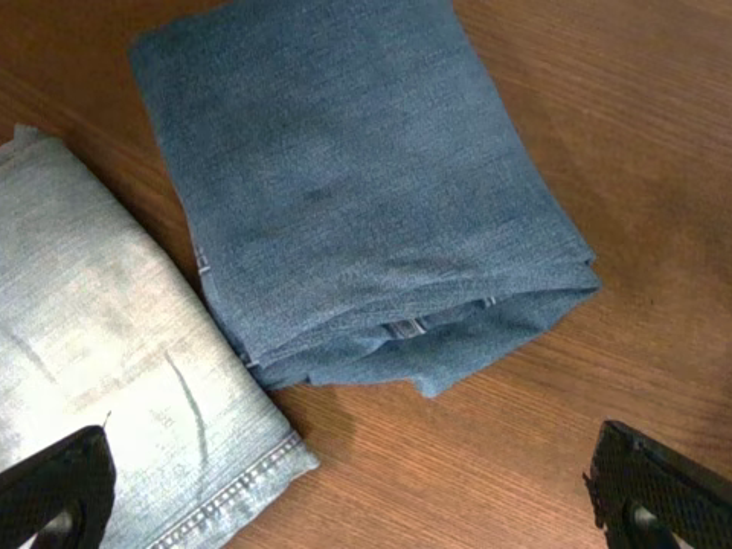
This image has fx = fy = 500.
Query: What's the camera's distance to the spot at x=240, y=414? A rough figure will do.
Result: ~25 cm
Query: Would you say the spot at x=723, y=295 lies more than 70 cm from where the camera is? Yes or no?
Result: no
Query: How far into the scene is the spot at x=349, y=279, counting from the camera? A rough figure will do.
Result: ~23 cm
